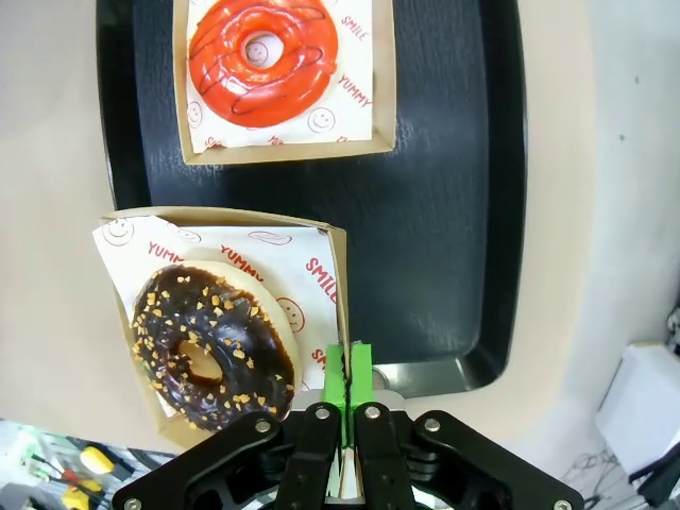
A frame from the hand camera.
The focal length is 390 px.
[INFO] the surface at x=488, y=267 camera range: 0.28 m.
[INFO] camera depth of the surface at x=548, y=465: 1.62 m.
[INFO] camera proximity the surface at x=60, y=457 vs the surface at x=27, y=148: The surface at x=27, y=148.
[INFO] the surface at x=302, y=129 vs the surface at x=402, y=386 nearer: The surface at x=302, y=129.
